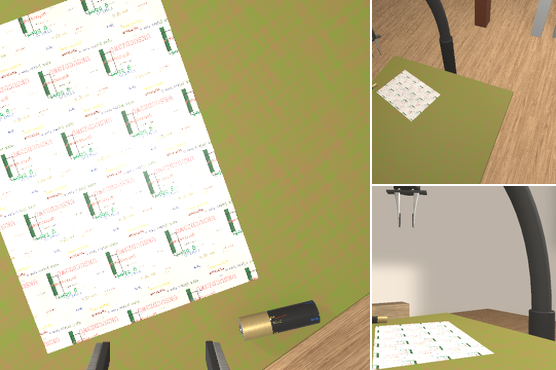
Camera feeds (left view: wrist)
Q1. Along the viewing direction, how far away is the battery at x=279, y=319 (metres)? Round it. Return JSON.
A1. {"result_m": 0.40}

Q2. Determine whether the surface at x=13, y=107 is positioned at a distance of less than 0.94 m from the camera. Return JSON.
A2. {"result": true}

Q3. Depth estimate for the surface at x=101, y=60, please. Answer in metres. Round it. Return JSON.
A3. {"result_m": 0.40}

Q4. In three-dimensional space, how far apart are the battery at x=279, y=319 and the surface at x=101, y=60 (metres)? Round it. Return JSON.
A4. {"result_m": 0.28}

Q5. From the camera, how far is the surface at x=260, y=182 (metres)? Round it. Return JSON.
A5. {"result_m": 0.41}

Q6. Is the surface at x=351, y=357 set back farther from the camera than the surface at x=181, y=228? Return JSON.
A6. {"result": true}

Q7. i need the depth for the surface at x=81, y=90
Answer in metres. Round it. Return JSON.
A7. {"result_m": 0.40}

